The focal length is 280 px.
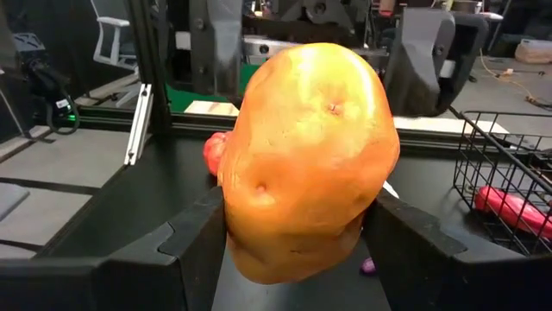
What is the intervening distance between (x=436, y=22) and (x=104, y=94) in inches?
135.50

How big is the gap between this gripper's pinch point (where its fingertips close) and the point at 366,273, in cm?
25.3

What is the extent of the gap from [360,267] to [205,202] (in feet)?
0.941

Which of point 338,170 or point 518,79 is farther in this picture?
point 518,79

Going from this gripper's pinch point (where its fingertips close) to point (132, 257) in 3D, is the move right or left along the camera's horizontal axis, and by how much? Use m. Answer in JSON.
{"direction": "left", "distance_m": 0.040}

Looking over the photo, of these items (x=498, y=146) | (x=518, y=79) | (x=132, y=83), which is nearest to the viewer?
(x=498, y=146)

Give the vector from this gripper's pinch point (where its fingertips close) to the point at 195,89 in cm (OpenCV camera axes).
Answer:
(-5.8, -5.7, 5.8)

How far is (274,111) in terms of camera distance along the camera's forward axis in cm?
8.3

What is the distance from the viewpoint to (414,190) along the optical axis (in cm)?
44.8

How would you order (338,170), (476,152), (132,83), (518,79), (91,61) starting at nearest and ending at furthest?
(338,170)
(476,152)
(91,61)
(132,83)
(518,79)

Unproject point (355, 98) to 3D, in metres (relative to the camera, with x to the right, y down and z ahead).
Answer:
(0.023, -0.016, 0.081)

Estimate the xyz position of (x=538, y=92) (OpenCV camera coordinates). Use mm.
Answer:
(3197, -746, 3376)

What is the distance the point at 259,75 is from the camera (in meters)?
0.094

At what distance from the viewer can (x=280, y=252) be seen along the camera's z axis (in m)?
0.093

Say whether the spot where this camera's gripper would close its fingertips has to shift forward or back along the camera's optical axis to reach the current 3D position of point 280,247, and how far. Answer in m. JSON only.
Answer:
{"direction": "back", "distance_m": 0.018}

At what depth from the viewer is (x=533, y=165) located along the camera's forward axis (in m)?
0.515

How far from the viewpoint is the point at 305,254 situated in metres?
0.094

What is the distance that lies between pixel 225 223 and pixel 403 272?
56mm

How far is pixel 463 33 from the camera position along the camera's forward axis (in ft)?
0.522

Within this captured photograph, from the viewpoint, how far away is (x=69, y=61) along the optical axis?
2.661m

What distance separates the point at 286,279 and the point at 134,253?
0.202 feet

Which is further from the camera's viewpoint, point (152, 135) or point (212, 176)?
point (152, 135)

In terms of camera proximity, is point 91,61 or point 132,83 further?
point 132,83

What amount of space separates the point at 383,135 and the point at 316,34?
11.1cm

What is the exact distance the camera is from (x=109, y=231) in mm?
355

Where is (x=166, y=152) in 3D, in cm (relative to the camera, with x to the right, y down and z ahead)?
(-20.1, -0.2, 51.8)
